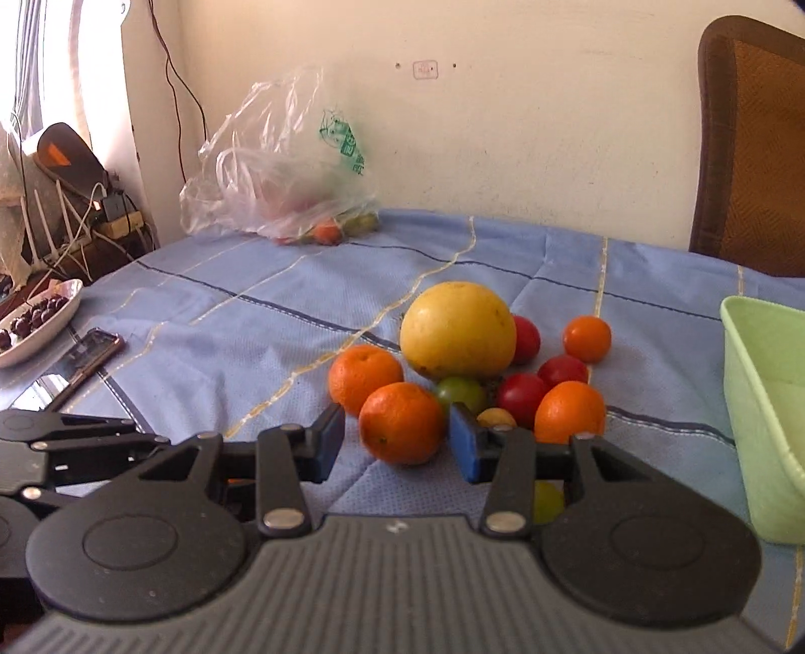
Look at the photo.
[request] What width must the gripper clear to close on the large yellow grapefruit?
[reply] roughly 6.3 centimetres
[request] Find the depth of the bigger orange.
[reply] roughly 13.5 centimetres
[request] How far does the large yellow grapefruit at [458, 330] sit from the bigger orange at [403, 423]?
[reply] roughly 6.5 centimetres
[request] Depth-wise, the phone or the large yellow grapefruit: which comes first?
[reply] the large yellow grapefruit
